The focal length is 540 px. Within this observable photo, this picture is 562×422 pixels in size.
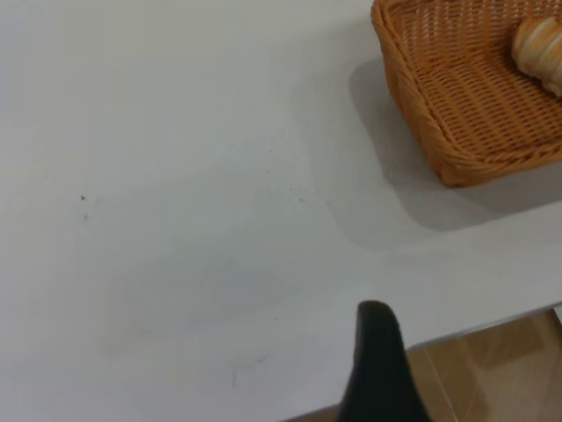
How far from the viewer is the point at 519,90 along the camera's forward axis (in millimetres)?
533

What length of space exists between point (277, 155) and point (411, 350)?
213 millimetres

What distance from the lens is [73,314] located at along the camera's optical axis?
43.4 centimetres

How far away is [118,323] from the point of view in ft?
1.416

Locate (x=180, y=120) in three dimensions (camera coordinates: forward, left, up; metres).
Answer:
(0.524, 0.104, 0.095)

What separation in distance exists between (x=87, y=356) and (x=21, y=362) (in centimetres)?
5.0

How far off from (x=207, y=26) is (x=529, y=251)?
1.287 feet

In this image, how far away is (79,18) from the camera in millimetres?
581

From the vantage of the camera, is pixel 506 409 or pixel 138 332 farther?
pixel 506 409

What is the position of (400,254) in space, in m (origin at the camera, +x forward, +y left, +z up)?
(0.464, -0.098, -0.032)

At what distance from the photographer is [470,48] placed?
0.548 m

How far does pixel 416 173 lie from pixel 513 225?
0.312ft

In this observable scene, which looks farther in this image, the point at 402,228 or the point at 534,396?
the point at 534,396

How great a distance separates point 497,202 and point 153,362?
32.7 cm

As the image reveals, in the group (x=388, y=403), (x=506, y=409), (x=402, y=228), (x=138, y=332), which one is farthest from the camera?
(x=506, y=409)

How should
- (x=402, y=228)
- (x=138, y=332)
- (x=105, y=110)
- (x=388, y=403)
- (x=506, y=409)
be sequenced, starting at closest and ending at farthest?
1. (x=388, y=403)
2. (x=138, y=332)
3. (x=402, y=228)
4. (x=105, y=110)
5. (x=506, y=409)

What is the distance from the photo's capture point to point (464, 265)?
460mm

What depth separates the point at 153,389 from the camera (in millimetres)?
409

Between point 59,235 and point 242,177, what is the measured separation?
0.166 meters

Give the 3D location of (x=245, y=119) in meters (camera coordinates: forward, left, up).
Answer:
(0.527, 0.041, 0.096)

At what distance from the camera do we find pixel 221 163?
19.78 inches

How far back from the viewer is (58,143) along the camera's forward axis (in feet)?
1.670
